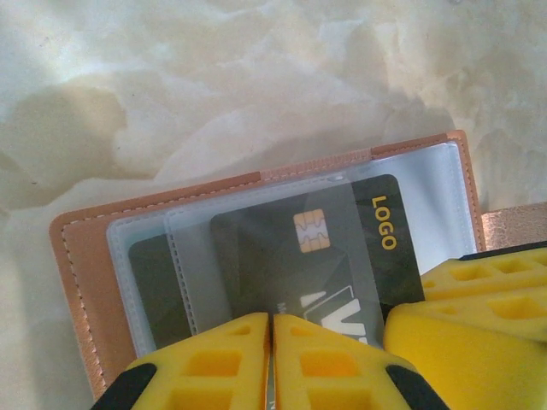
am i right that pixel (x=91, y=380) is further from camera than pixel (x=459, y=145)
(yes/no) No
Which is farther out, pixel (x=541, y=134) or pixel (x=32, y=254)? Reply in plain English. Looks like pixel (x=541, y=134).
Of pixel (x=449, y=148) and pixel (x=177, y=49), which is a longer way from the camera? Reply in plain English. Pixel (x=449, y=148) is further away.
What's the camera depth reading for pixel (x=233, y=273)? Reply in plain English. Pixel (x=233, y=273) sits about 3.6 inches away.
